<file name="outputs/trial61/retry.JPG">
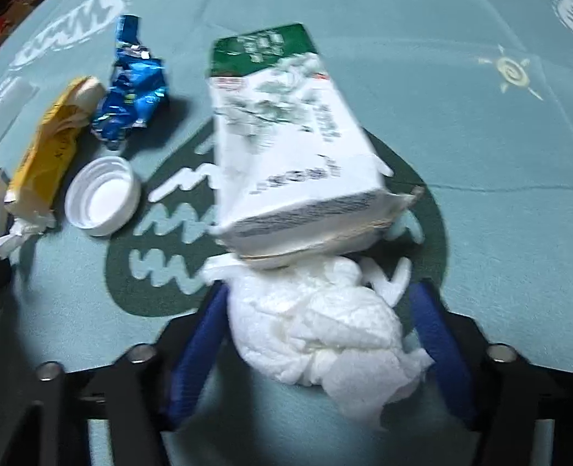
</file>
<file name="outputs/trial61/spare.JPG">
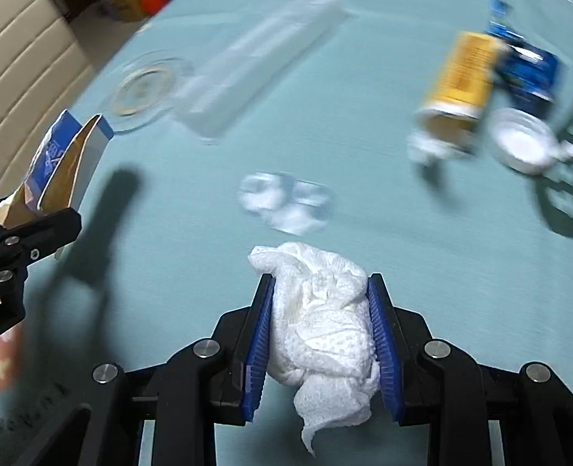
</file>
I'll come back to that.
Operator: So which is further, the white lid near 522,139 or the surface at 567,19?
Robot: The surface at 567,19
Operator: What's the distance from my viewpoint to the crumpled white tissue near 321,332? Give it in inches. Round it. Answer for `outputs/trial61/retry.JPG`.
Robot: 4 in
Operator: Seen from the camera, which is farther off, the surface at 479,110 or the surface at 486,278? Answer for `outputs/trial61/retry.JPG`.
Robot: The surface at 479,110
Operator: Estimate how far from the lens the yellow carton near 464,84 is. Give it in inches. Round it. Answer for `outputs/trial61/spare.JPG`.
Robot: 6 in
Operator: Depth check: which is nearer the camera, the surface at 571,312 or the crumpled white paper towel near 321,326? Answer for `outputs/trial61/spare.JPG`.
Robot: The crumpled white paper towel near 321,326
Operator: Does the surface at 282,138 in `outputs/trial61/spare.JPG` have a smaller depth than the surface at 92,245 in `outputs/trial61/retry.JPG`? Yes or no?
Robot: No
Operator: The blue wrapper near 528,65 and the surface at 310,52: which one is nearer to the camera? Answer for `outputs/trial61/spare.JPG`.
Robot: The blue wrapper near 528,65
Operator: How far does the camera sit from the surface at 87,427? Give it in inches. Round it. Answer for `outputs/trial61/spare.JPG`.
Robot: 2 in
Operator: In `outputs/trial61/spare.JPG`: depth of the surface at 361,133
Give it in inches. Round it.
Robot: 7 in
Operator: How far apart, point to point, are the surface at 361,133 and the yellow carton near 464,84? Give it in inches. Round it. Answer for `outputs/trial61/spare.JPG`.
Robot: 3 in
